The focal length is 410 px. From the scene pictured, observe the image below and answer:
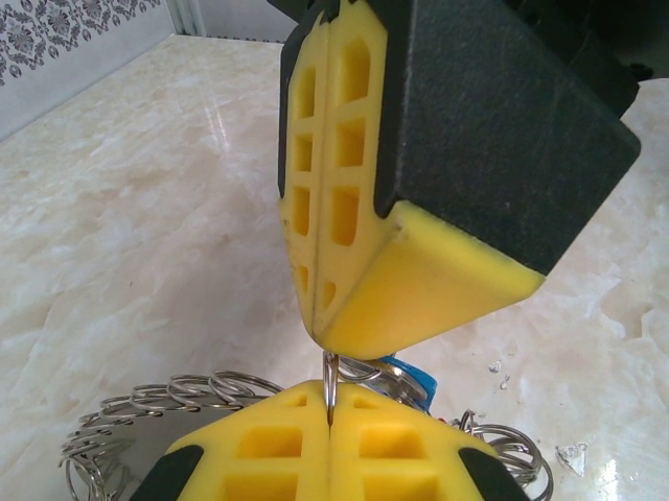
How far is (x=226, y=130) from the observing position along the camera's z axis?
449mm

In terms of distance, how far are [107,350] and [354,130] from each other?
265mm

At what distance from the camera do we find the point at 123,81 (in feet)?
1.84

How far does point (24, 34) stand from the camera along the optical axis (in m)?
0.51

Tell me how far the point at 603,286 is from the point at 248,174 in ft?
0.99

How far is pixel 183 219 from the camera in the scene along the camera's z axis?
0.35 m

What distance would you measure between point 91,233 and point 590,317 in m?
0.39

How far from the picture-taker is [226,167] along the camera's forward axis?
402 mm

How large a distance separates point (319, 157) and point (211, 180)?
334mm

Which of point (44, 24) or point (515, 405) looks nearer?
point (515, 405)

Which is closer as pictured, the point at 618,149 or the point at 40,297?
the point at 618,149

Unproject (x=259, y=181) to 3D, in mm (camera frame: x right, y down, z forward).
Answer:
(-63, -68, 383)

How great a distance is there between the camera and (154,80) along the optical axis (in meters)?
0.55

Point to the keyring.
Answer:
(157,402)

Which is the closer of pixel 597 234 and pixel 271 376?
pixel 271 376

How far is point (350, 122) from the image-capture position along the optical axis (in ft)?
0.22

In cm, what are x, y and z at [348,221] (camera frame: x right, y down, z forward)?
(0.4, -0.6, 7.5)

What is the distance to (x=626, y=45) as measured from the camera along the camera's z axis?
0.253 ft
